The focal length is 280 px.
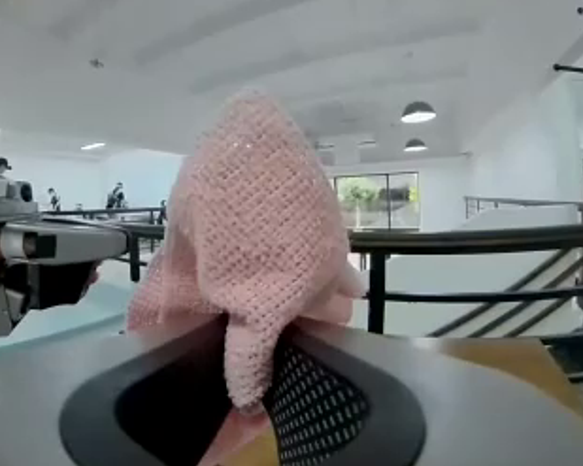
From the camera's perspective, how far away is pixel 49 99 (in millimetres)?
3395

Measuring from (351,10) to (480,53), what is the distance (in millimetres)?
2259

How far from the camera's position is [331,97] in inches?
227.21

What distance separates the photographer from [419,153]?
266.61 inches

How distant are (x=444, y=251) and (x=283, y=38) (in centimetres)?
403.6

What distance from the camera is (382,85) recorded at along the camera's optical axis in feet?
16.90

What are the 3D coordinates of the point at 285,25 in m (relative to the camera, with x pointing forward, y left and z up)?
(3.331, 0.013, 2.871)

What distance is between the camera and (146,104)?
4836 mm

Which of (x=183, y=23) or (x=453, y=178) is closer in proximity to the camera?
(x=183, y=23)

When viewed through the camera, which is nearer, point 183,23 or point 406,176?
point 183,23

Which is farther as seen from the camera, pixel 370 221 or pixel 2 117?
pixel 370 221

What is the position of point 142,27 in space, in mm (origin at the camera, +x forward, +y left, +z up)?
(2945, 2030, 2788)

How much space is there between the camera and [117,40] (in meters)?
3.13

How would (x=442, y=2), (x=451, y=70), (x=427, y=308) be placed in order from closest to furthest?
(x=427, y=308) → (x=442, y=2) → (x=451, y=70)

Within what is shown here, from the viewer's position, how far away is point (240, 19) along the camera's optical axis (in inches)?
123.00

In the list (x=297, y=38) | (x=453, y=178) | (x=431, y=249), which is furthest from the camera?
(x=453, y=178)

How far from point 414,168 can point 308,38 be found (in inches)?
176.81

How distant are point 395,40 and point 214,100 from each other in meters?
3.91

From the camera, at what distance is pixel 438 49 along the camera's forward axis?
3877 millimetres

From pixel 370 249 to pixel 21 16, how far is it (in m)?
4.57

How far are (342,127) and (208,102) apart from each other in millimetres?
3386

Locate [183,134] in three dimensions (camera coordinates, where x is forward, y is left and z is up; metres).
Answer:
(5.962, 2.460, 2.213)

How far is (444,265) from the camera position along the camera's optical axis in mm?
2302
